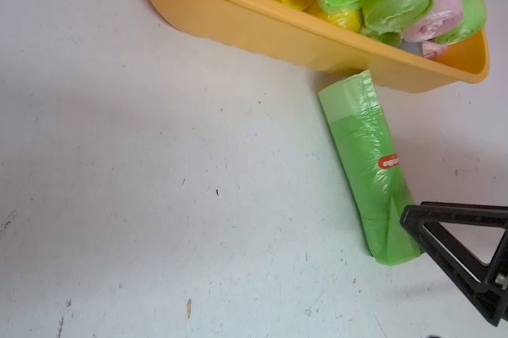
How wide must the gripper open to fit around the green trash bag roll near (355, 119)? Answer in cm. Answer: 4.1 centimeters.
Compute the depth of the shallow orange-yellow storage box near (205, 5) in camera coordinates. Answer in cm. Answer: 19.9 centimeters.
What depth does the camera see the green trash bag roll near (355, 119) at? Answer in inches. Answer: 11.0 inches.
